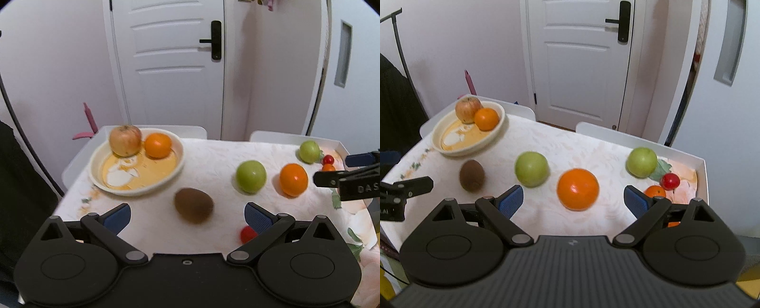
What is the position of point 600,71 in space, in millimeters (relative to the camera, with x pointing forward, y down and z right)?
(1125, -516, 198)

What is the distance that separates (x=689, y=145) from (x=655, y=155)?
0.154m

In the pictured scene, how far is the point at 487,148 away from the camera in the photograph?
348 millimetres

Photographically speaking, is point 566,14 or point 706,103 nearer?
point 706,103

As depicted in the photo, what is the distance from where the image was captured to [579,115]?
1.455 meters

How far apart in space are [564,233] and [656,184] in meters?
0.179

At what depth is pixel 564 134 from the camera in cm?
37.9

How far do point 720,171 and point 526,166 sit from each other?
0.475 metres

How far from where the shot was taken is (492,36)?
3.013 ft

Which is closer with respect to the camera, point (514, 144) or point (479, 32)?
point (514, 144)

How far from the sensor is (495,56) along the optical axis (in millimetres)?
1020

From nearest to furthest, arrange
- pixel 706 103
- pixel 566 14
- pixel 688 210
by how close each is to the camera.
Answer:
pixel 688 210 < pixel 706 103 < pixel 566 14

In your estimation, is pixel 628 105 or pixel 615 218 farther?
pixel 628 105

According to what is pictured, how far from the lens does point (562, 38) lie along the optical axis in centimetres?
107.1

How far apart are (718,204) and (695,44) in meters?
0.506

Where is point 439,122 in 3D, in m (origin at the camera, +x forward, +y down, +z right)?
(0.367, -0.063, -0.349)

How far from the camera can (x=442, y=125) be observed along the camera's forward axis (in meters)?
0.376

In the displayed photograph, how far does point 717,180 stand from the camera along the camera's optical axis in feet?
1.202

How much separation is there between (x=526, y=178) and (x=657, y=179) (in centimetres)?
22.6

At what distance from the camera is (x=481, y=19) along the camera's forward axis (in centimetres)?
76.7

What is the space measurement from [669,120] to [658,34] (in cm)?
80.6

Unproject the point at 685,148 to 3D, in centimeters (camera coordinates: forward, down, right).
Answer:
(35.9, 0.5, 27.1)

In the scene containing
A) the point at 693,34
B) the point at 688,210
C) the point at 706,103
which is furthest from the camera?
the point at 706,103
